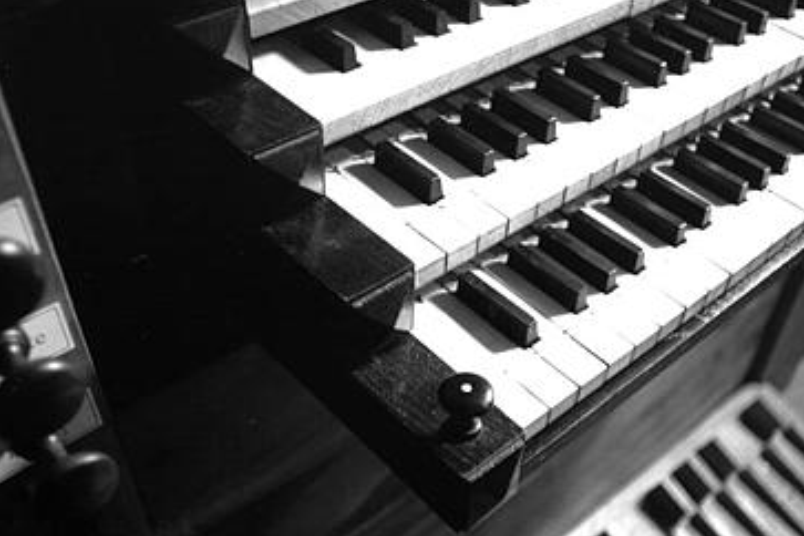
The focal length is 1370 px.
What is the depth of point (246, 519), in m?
1.05
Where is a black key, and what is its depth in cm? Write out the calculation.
Location: (497, 308)
Opposite edges: (459, 277), (534, 342)
Size in pixels = sqrt((534 - 459)^2 + (342 - 277)^2) = 99 px
Actual size: about 6.2 cm
Depth = focal length * actual size / size in pixels = 1370 * 6.2 / 99 = 85.8 cm
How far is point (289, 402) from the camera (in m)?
1.02
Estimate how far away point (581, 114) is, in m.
0.95
